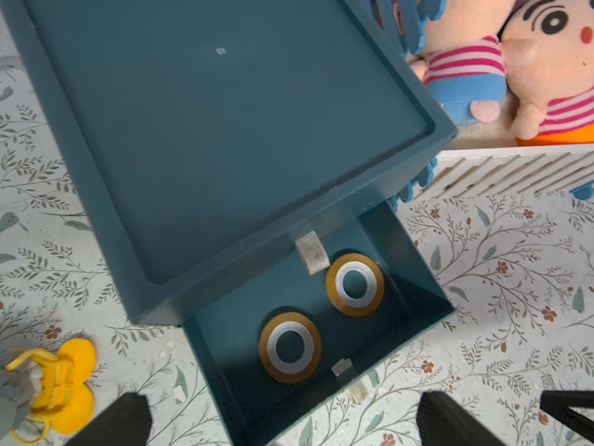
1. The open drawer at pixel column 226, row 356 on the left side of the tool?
Yes
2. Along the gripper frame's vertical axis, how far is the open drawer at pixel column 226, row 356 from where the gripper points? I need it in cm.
11.6 down
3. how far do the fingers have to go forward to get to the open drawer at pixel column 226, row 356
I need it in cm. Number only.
12.7
